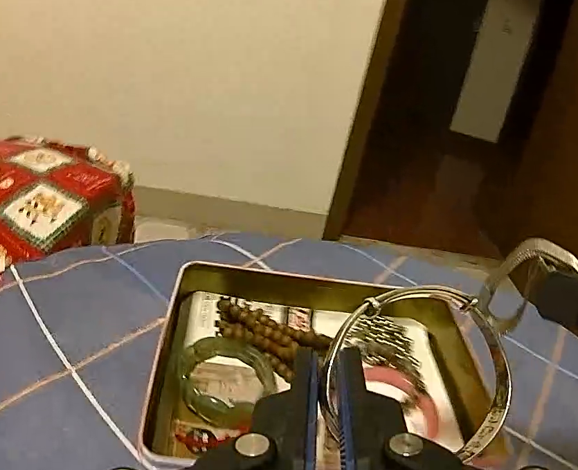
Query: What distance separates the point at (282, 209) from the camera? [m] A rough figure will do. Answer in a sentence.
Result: The distance between the lens and the point at (282, 209) is 1.5 meters.
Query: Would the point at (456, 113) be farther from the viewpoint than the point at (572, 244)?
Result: yes
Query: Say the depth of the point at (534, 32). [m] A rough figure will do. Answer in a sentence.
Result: The point at (534, 32) has a depth from the camera of 2.5 meters.
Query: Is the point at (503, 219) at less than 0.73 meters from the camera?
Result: no
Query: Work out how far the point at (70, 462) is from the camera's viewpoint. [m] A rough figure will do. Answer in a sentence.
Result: From where the picture was taken, the point at (70, 462) is about 0.2 meters away.
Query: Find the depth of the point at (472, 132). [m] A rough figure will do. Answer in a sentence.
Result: In this image, the depth of the point at (472, 132) is roughly 3.0 meters.
